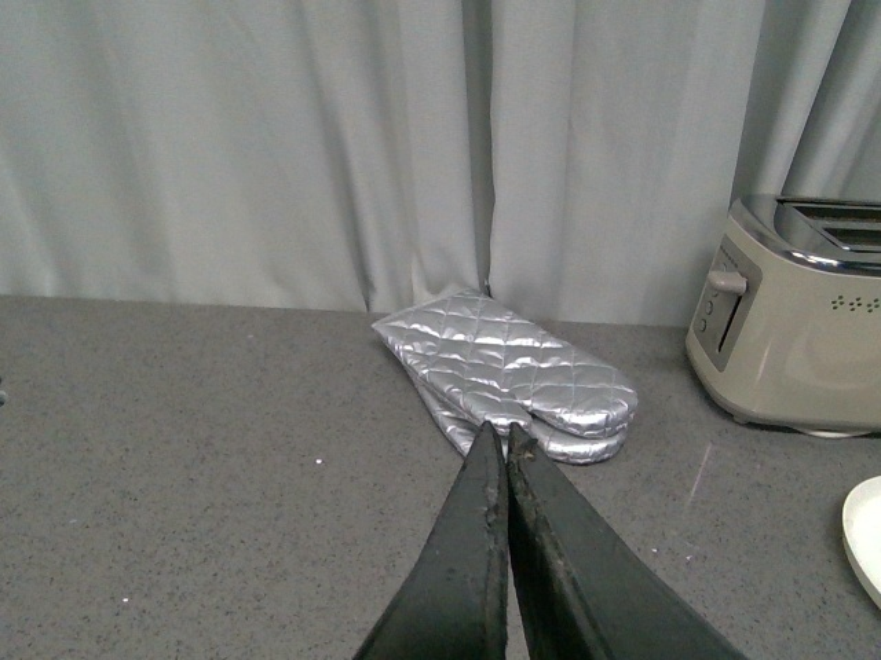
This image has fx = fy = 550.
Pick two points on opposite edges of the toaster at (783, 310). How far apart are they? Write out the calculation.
Physical span ~ 22.1 cm
Endpoints: (783, 198), (783, 425)
Span in the image = 425 - 198 = 227 px
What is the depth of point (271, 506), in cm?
43.8
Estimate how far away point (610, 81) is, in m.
0.542
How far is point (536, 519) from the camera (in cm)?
7.5
